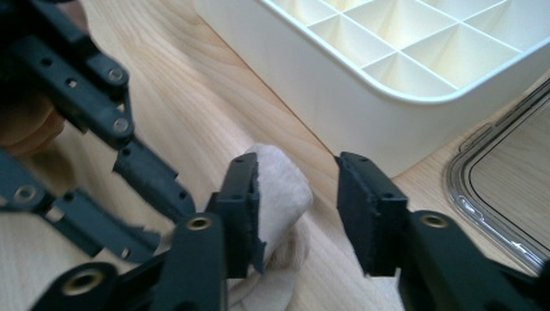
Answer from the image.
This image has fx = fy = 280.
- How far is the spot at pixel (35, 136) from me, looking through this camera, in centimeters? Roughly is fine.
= 14
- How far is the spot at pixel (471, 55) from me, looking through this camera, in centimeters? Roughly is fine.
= 20
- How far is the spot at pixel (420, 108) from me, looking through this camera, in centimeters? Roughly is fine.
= 12
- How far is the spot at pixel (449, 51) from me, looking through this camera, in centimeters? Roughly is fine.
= 21
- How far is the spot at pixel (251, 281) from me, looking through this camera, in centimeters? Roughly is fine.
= 13
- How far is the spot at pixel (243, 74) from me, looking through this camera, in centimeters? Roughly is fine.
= 25
